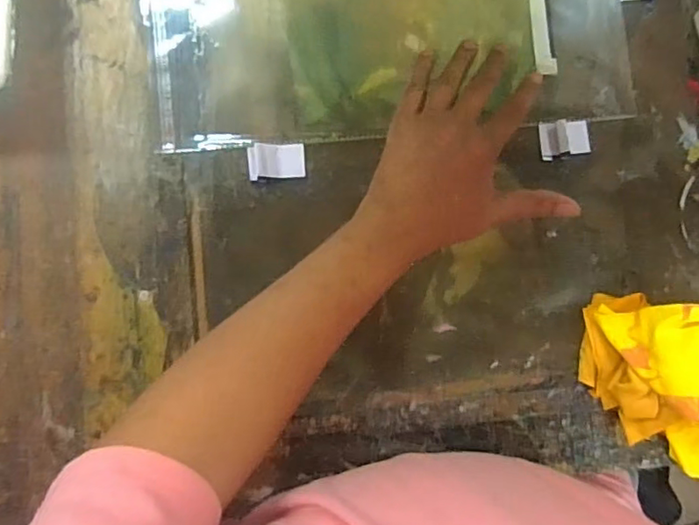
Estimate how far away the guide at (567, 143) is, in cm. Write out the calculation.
Endpoints: (538, 141), (590, 141)
Actual size ≈ 4.2 cm
Size in pixels = 590 - 538 = 52 px
Focal length ≈ 570 px
Depth = focal length · actual size / size in pixels = 570 · 4.2 / 52 = 46.0 cm
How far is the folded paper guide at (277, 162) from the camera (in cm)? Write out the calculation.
Endpoints: (247, 163), (305, 160)
Actual size ≈ 4.5 cm
Size in pixels = √((305 - 247)² + (163 - 160)²) = 58 px
Depth = focal length · actual size / size in pixels = 570 · 4.5 / 58 = 44.2 cm
